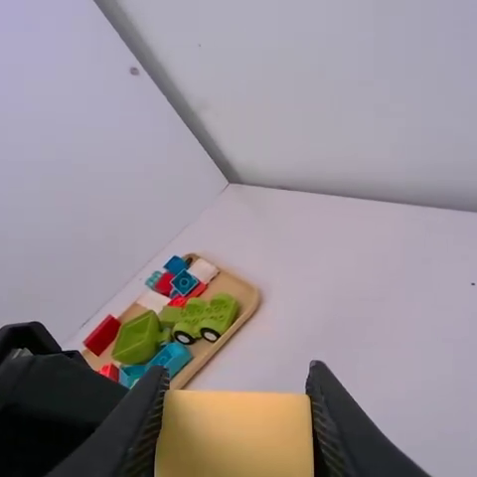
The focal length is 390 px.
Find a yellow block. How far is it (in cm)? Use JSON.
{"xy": [218, 434], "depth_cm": 8.0}
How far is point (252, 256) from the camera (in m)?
0.608
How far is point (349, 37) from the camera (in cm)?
40.5
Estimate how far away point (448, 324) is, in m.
0.335
